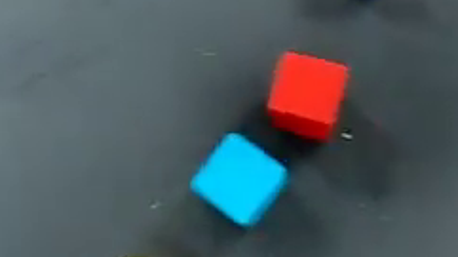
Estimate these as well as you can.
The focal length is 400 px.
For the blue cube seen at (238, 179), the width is 3.4 cm.
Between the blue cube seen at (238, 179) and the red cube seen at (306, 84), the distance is 5.3 cm.
